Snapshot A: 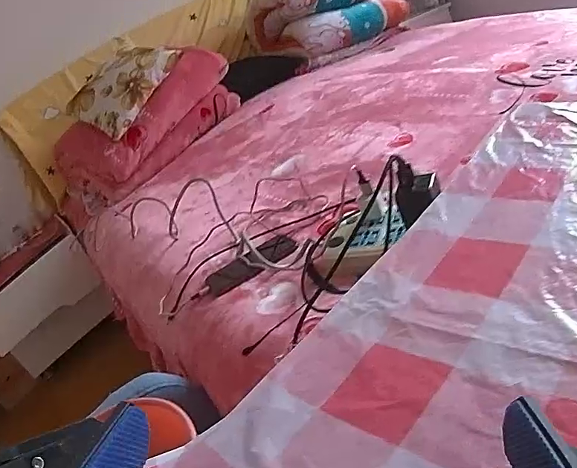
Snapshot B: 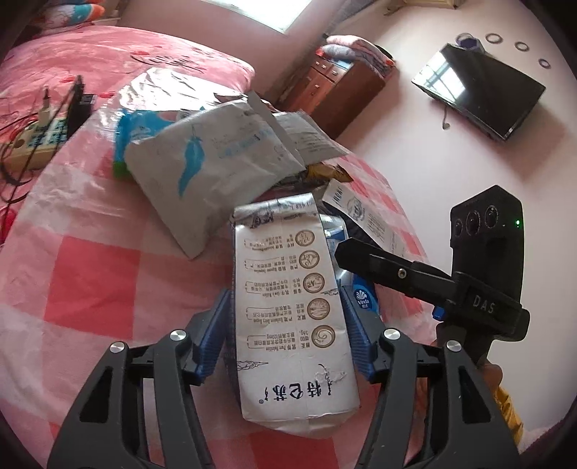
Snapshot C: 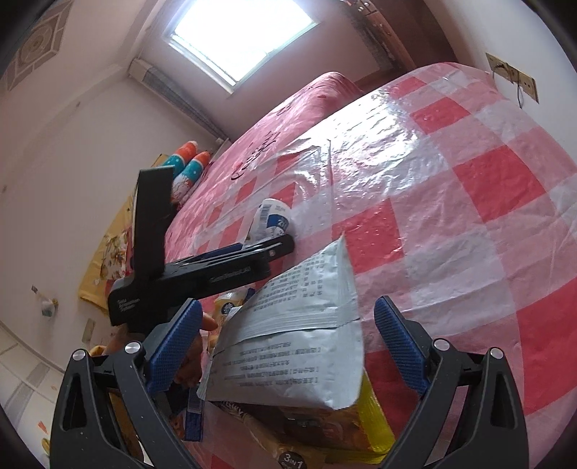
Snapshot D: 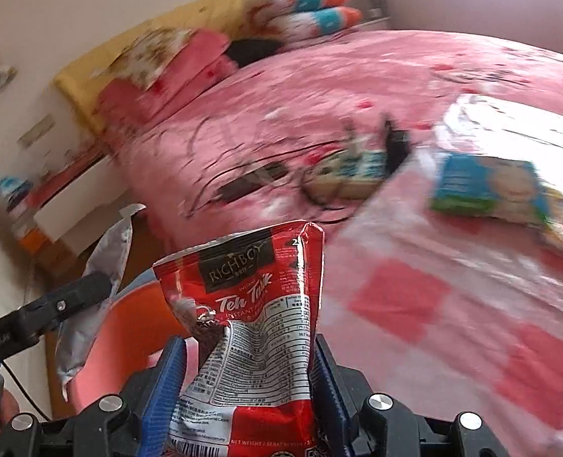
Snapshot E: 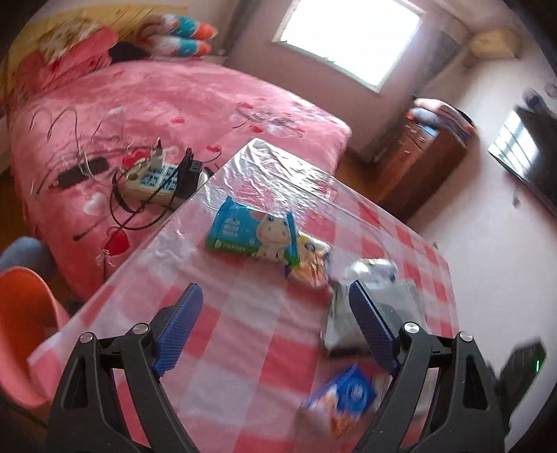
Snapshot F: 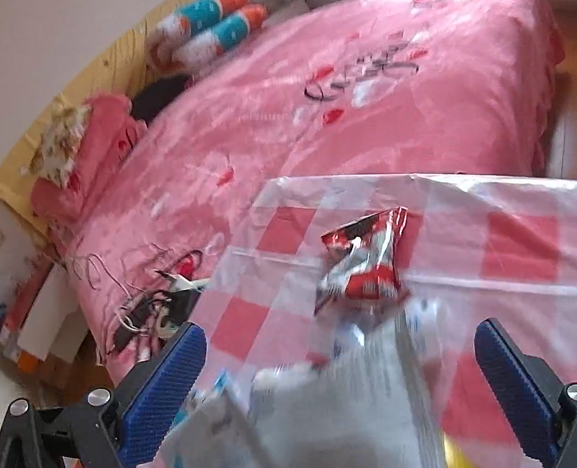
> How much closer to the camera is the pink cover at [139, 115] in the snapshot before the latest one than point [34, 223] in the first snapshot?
4.4 ft.
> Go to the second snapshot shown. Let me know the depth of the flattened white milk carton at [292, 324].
0.3 ft.
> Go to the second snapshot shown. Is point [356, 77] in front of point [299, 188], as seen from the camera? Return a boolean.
False
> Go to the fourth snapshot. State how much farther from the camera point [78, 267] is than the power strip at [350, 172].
3.4 ft.
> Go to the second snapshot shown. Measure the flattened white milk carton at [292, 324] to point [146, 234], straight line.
0.3 ft.
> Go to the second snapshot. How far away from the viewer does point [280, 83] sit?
6.8 ft.
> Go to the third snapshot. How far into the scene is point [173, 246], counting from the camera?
4.1 ft.
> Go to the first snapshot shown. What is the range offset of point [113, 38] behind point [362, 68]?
1.4 ft.
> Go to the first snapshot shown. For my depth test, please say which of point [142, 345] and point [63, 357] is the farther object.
Point [63, 357].
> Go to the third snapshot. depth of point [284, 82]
6.9 ft.
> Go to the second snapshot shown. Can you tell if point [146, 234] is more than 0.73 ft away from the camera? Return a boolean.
False
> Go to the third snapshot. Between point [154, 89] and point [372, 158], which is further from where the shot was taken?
Point [154, 89].
